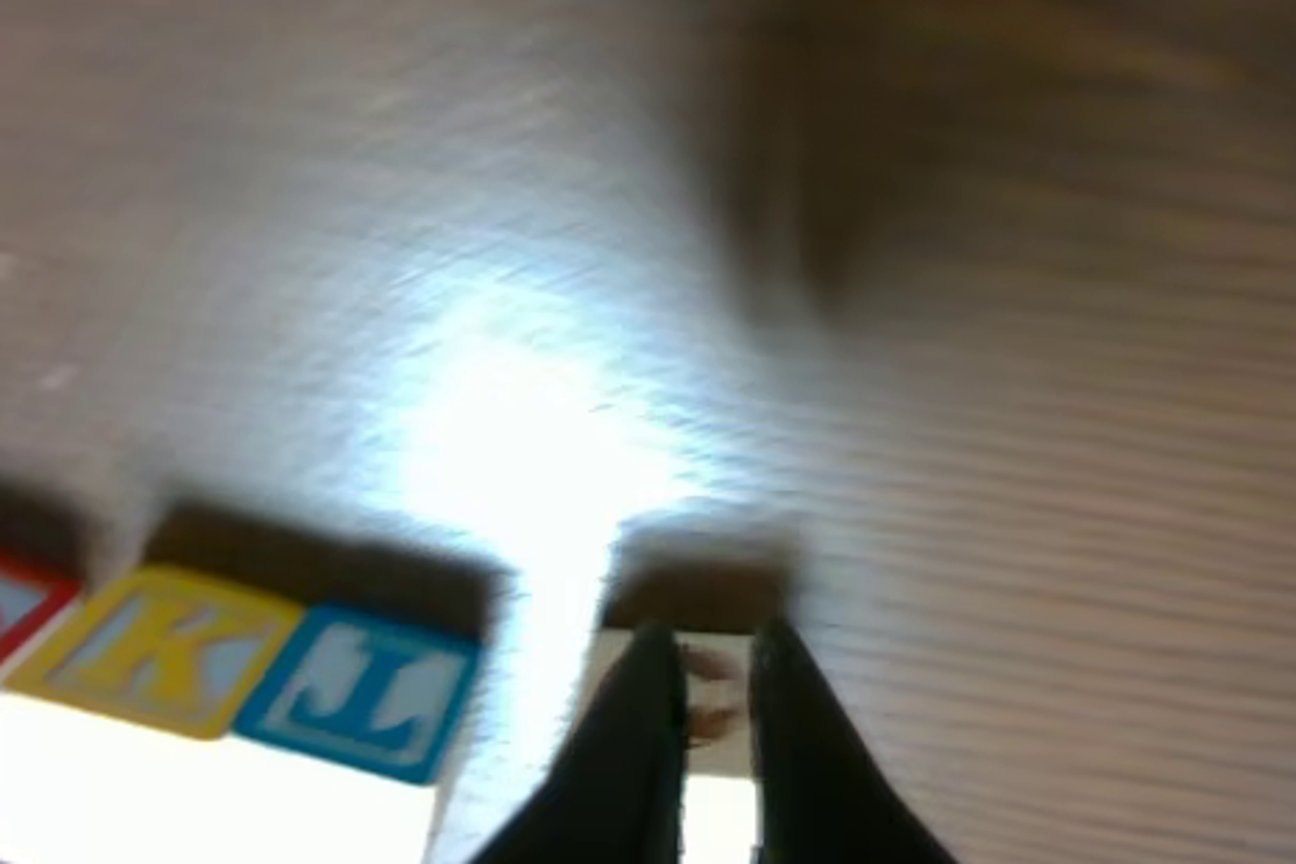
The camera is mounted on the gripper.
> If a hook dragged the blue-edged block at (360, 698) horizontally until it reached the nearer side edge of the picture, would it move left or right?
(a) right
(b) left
b
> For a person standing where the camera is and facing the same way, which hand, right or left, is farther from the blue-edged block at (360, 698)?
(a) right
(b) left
a
